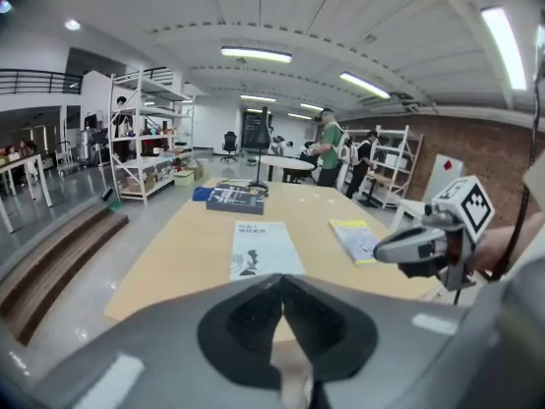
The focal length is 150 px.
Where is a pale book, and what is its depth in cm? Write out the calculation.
Location: (264, 249)
Endpoints: (232, 251), (293, 246)
Size in pixels = √((293 − 232)² + (251 − 246)²) = 61 px
Physical size ≈ 19.2 cm
Distance from the camera = focal length × physical size / size in pixels = 150 × 19.2 / 61 = 47.2 cm
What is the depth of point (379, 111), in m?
3.501
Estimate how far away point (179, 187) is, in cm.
254.5
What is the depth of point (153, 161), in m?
1.871
